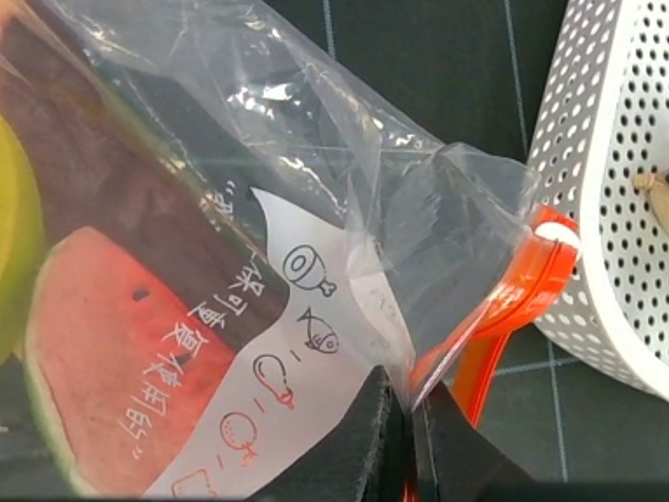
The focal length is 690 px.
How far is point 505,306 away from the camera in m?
0.122

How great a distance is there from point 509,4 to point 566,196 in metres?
0.151

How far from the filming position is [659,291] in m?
0.383

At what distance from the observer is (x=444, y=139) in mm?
345

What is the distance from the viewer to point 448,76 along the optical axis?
353 millimetres

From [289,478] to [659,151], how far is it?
383 millimetres

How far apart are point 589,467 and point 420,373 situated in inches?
10.79

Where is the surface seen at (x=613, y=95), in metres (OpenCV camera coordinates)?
(0.115, -0.064, 0.276)

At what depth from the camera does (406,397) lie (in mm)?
124

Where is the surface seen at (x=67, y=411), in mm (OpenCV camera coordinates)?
(-82, 50, 219)

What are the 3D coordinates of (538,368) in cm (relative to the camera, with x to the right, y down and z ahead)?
(10.7, 6.1, 34.7)

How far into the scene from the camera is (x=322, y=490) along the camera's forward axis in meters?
0.082

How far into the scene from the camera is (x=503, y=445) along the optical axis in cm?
33.2

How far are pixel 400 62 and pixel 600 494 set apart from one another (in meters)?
0.329

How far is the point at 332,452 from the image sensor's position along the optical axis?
97 millimetres

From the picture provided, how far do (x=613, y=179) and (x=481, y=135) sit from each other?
0.294ft

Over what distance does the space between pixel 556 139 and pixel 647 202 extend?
0.113 meters

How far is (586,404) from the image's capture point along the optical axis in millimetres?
356
